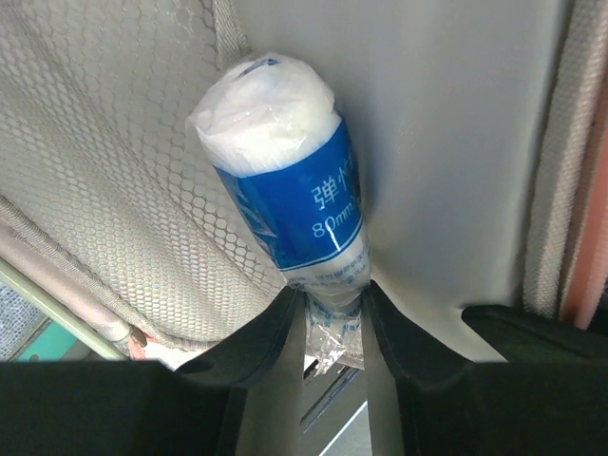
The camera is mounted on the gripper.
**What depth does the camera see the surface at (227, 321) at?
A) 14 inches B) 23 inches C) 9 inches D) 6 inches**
C

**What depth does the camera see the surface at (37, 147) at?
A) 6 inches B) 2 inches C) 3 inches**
A

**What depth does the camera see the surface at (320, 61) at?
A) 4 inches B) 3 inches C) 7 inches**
A

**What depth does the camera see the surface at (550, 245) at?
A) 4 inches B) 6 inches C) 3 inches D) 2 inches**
C

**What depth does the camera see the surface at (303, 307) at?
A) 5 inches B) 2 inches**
A

